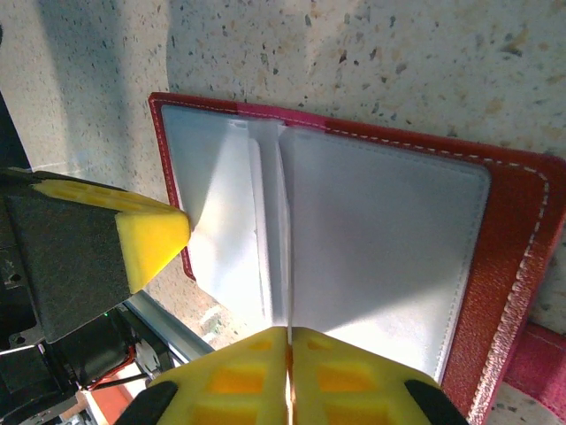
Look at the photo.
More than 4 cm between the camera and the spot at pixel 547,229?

Yes

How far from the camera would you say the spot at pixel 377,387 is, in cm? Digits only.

6.2

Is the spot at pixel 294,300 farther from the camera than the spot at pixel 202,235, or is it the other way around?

spot at pixel 202,235

